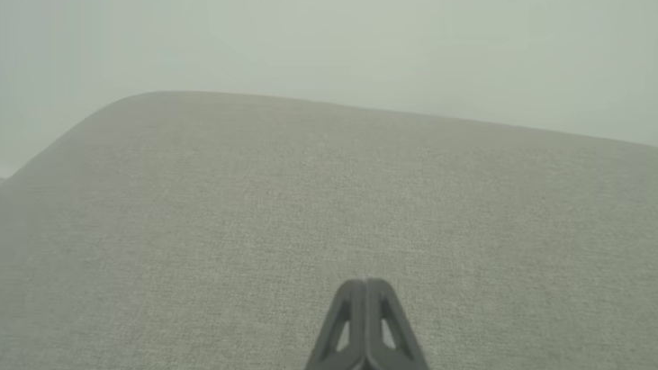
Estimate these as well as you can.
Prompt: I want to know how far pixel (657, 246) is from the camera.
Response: 30.9 cm

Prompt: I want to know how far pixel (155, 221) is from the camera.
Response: 30.8 cm

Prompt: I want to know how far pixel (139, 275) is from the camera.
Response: 26.5 cm

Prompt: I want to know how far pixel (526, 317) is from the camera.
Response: 24.5 cm

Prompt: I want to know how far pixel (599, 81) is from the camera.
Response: 65.2 cm

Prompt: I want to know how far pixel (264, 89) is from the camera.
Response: 74.5 cm

